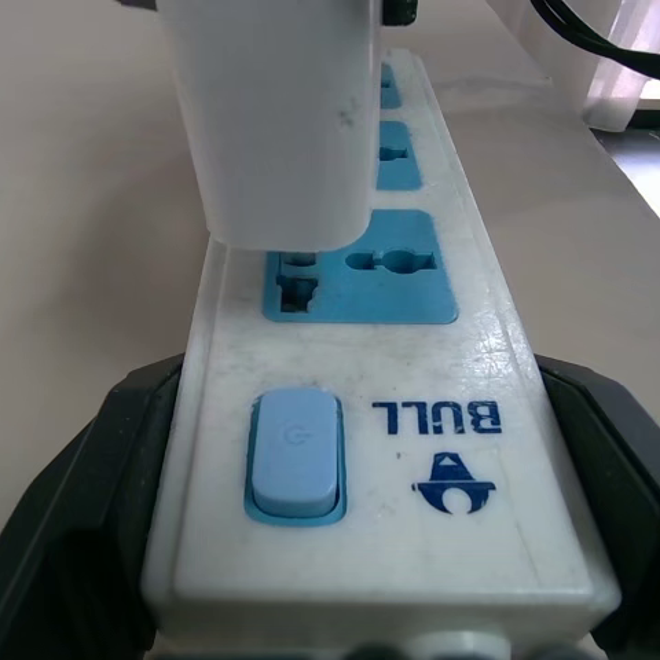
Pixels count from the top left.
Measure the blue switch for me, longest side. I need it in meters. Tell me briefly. Around 0.02 m, longest side.
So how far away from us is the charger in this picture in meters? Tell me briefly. Roughly 0.06 m from the viewpoint.
